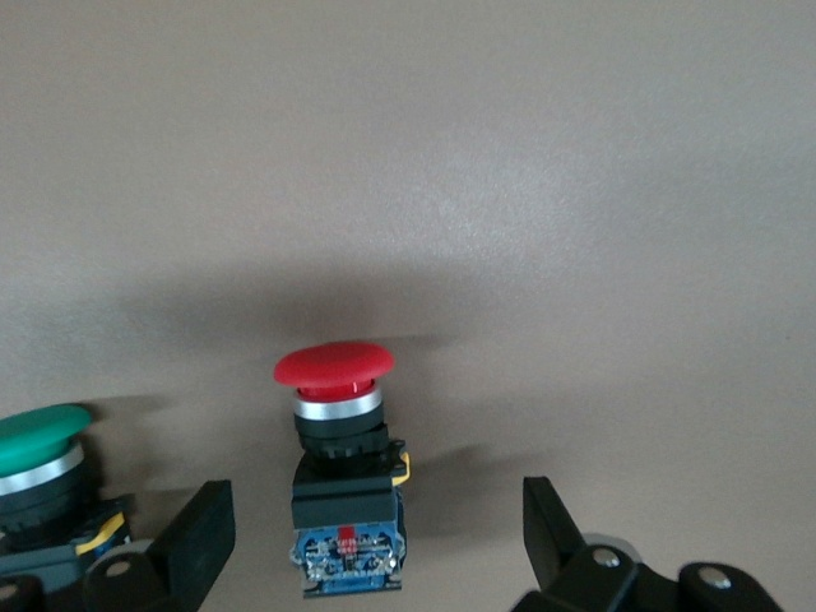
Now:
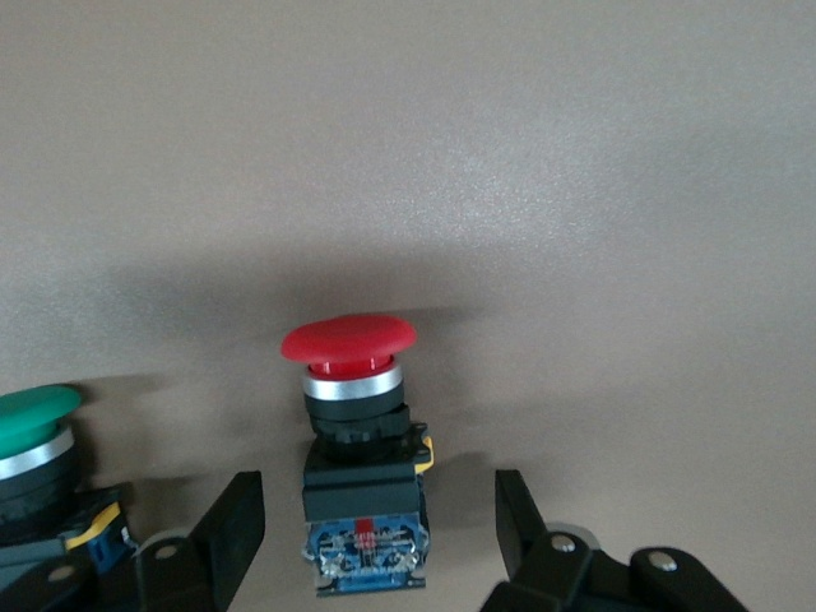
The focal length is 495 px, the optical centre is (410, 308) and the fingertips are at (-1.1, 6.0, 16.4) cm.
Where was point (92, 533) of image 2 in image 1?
[100, 540]
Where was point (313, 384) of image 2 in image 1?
[301, 405]
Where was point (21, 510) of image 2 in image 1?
[36, 519]
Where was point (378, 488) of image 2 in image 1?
[359, 499]
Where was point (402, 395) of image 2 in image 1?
[382, 415]
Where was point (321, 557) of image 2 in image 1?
[308, 562]
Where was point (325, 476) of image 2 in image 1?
[311, 488]
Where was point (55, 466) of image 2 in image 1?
[67, 478]
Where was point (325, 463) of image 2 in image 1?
[312, 476]
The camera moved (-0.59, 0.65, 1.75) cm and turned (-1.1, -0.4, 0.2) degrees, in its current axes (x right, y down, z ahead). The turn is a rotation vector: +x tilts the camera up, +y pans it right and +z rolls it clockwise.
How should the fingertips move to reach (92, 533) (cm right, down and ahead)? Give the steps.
In image 1: (100, 540)
Lens distortion: small
With the camera's turn undone = (100, 540) rotated by (1.1, 0.4, -0.2) degrees = (108, 529)
Disparity in x = 108 - 92 = 16 px
Pixels from centre = 108 - 410 = -302 px
Depth = (focal length * move right - pixels from centre * move ahead) / disparity = (495 * (-0.59) - (-302) * 1.75) / 16 = (-292.05 - (-528.5)) / 16 = 236.45 / 16 = 14.8 cm
Right of the camera = (x - centre x) * depth / focal length = (92 - 410) * 14.8 / 495 = -9.5 cm
Down from the camera = (y - centre y) * depth / focal length = (533 - 308) * 14.8 / 495 = 6.7 cm
From the fingertips = (right, down, depth) - fingertips = (-9.5, 6.7, 14.8) - (-1.1, 6.0, 16.4) = (-8.4, 0.7, -1.6) cm
Between the fingers? no
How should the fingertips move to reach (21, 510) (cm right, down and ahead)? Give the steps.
In image 1: (36, 519)
Lens distortion: small
With the camera's turn undone = (36, 519) rotated by (1.1, 0.4, -0.2) degrees = (45, 508)
Disparity in x = 45 - 21 = 24 px
Pixels from centre = 45 - 410 = -365 px
Depth = (focal length * move right - pixels from centre * move ahead) / disparity = (495 * (-0.59) - (-365) * 1.75) / 24 = (-292.05 - (-638.75)) / 24 = 346.7 / 24 = 14.4 cm
Right of the camera ≈ -11.5 cm
Down from the camera ≈ 6.0 cm
From the fingertips = (right, down, depth) - fingertips = (-11.5, 6.0, 14.4) - (-1.1, 6.0, 16.4) = (-10.4, 0.0, -2.0) cm
Between the fingers? no
